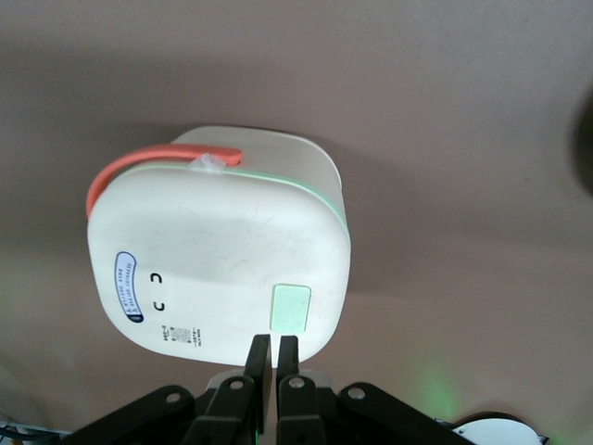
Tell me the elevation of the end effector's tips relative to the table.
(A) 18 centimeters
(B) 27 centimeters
(B)

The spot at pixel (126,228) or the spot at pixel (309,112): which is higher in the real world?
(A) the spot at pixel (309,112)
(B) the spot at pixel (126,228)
(B)

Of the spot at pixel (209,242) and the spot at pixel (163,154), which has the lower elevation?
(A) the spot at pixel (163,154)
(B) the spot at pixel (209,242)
(A)

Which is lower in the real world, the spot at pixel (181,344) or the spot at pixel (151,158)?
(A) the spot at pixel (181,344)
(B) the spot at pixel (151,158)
(B)

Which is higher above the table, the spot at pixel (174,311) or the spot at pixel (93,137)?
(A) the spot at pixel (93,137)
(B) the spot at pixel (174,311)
(B)

